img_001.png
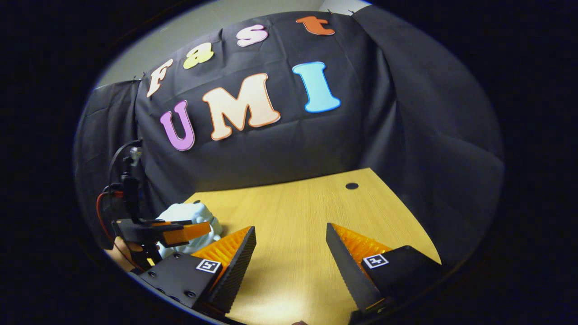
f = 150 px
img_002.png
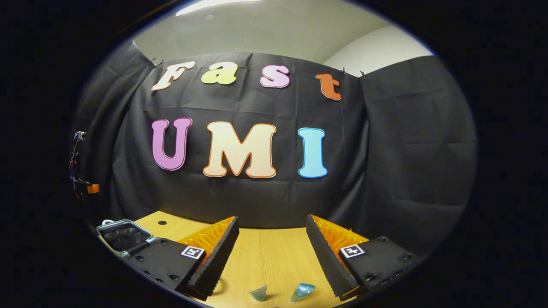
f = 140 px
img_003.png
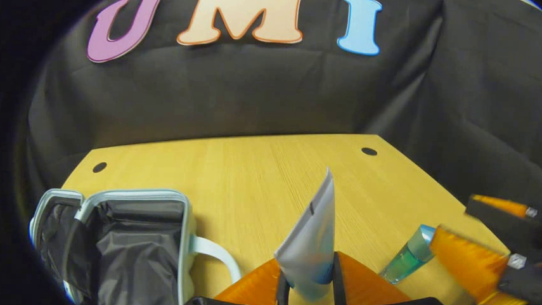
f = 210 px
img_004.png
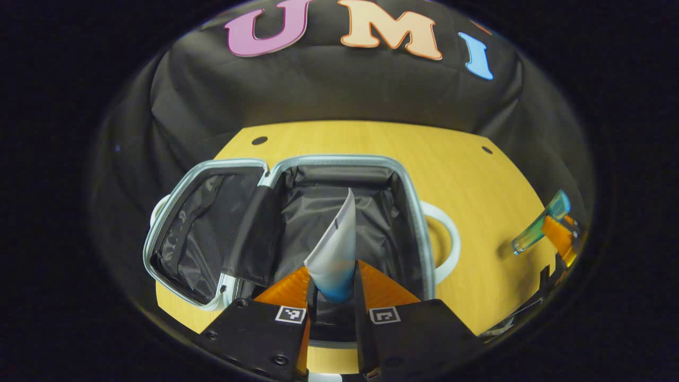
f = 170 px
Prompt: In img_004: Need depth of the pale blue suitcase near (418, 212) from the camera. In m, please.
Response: 0.208 m

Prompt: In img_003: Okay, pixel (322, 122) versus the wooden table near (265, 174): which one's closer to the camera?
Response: the wooden table near (265, 174)

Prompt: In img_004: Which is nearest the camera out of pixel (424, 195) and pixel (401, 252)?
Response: pixel (401, 252)

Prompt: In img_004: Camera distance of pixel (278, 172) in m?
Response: 0.277 m

